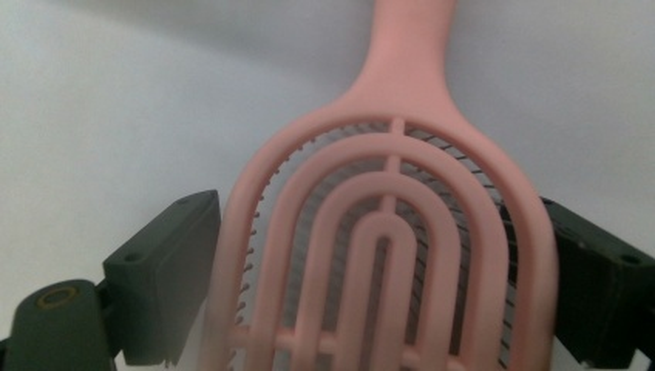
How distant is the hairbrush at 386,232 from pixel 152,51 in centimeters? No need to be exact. 11 centimeters
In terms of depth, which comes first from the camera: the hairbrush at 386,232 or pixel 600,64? the hairbrush at 386,232
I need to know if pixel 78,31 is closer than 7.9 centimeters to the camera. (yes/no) no
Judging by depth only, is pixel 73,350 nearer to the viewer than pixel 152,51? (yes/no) yes
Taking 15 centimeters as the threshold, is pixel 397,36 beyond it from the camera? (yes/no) no
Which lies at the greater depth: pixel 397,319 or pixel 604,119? pixel 604,119
